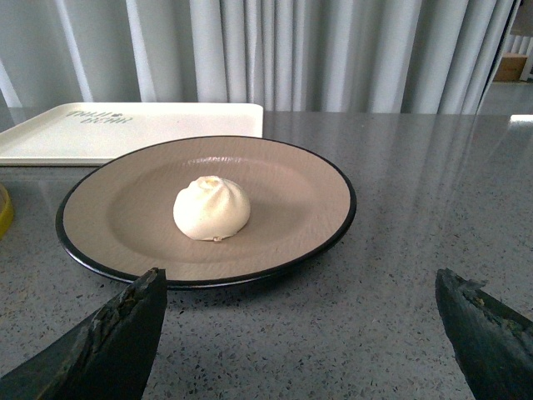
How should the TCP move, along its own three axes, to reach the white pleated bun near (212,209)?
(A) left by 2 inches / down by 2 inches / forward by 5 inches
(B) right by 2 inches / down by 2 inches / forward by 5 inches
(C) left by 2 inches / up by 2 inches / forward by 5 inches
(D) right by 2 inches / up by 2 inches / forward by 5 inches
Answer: (A)
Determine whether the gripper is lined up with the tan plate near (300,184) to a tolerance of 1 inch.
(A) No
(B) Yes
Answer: (A)
